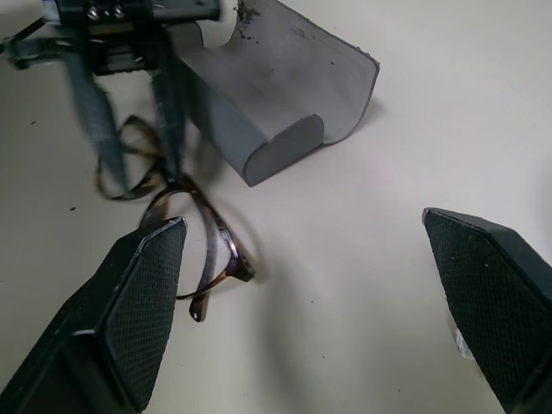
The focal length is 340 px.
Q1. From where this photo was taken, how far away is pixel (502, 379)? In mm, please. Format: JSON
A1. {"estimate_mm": 68}

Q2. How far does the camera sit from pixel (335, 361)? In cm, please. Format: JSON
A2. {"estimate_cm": 13.9}

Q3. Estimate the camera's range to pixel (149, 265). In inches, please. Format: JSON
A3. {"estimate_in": 2.9}

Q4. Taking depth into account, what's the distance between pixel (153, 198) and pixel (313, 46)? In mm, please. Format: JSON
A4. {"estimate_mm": 145}

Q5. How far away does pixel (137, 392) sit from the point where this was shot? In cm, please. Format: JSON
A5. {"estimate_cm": 6.5}

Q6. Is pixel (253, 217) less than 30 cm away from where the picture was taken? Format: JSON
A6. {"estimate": true}

